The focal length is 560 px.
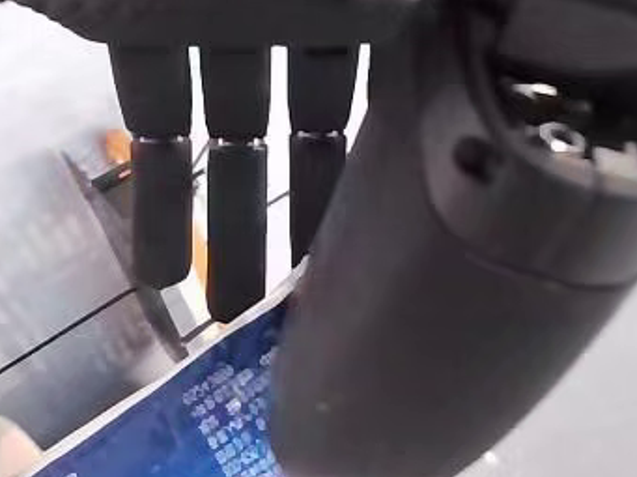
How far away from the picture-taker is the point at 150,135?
141 millimetres

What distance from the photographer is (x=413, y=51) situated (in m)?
0.062

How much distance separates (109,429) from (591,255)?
92 millimetres

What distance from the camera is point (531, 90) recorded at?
62mm

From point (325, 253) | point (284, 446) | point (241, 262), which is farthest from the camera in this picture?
point (241, 262)

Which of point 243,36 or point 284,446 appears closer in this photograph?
point 243,36

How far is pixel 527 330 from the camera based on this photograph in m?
0.070

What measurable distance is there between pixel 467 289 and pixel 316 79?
0.258 ft

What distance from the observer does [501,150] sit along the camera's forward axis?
5.7 centimetres

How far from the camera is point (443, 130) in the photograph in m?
0.061

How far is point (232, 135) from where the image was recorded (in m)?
0.147

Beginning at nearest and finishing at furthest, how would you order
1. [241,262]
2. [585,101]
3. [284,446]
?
[585,101] < [284,446] < [241,262]

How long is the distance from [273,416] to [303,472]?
1.1 centimetres

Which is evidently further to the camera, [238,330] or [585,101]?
[238,330]

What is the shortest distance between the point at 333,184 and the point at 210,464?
68mm

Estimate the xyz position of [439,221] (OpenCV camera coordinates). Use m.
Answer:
(0.014, -0.002, 0.064)

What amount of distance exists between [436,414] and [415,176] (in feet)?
0.116

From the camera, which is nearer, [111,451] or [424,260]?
[424,260]

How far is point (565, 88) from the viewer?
63mm

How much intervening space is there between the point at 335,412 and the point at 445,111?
0.052 m

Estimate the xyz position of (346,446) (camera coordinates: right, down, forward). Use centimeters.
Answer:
(0.4, 3.3, 9.5)

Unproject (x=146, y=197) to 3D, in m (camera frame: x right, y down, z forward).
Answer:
(-0.045, -0.011, 0.145)

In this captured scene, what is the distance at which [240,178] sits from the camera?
0.489 feet
